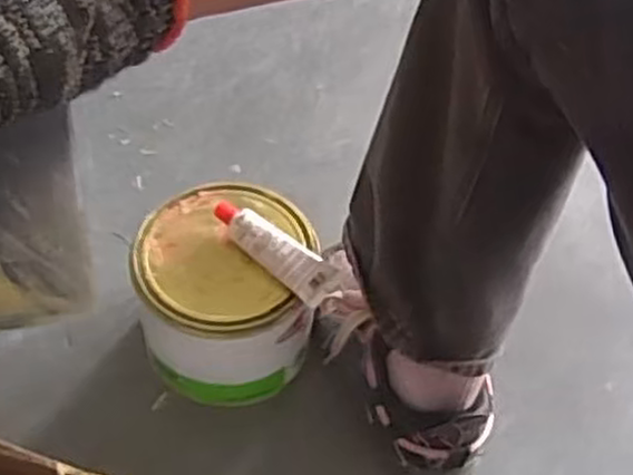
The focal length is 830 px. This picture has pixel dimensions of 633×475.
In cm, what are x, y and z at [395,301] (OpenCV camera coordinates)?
(6.1, 5.0, 64.6)

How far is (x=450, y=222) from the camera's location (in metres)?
0.609

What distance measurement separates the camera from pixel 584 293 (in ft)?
2.807

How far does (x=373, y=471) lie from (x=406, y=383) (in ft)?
0.352

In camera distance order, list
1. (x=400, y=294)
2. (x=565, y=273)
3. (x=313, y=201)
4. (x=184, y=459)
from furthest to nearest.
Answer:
(x=313, y=201)
(x=565, y=273)
(x=184, y=459)
(x=400, y=294)

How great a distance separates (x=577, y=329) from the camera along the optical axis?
2.751 feet

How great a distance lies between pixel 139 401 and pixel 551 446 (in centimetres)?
38.1

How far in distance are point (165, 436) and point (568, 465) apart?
0.365 meters

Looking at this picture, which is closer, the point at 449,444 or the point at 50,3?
the point at 50,3

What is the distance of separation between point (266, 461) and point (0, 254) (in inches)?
21.35

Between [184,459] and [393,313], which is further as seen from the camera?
[184,459]

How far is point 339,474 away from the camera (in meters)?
0.738

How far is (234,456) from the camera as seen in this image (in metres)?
0.733

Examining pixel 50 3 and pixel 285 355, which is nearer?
pixel 50 3

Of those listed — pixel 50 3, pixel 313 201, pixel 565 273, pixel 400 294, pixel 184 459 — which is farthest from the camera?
pixel 313 201

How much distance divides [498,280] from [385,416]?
15.0cm

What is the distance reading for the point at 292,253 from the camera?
70.1cm

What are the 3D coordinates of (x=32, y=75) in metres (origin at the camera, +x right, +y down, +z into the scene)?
(-0.063, -0.036, 0.182)

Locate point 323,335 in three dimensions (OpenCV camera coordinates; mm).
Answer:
(7, 92, 784)

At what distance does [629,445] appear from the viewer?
774 mm

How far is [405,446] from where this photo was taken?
26.70 inches

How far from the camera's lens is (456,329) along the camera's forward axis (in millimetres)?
646

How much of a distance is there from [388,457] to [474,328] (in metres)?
0.174
